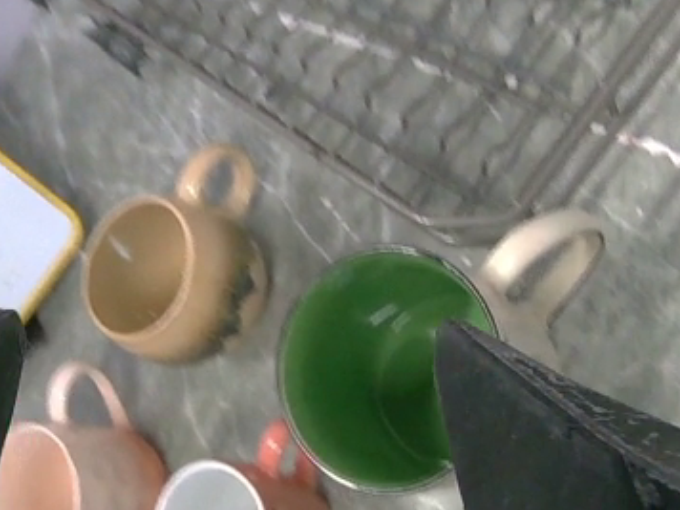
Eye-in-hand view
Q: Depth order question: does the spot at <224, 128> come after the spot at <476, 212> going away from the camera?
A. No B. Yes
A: B.
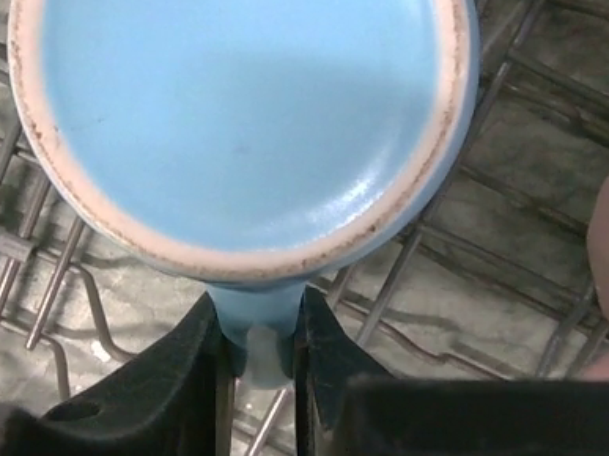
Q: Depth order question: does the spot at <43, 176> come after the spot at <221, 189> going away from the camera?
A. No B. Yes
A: B.
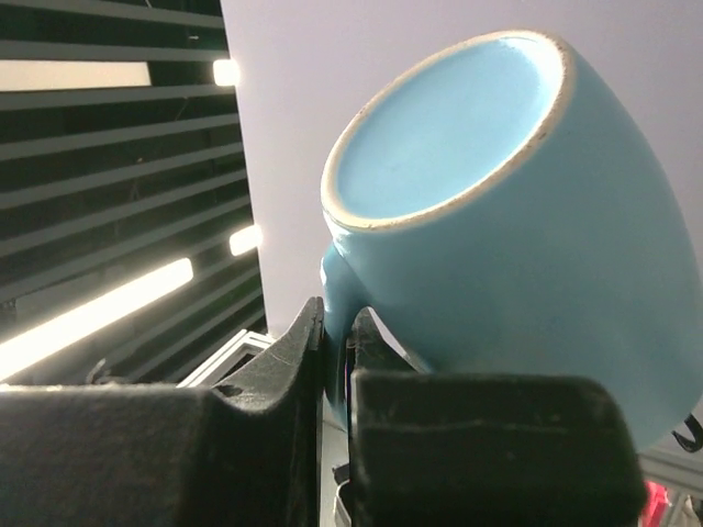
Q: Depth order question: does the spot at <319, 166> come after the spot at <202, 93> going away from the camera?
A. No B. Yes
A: A.
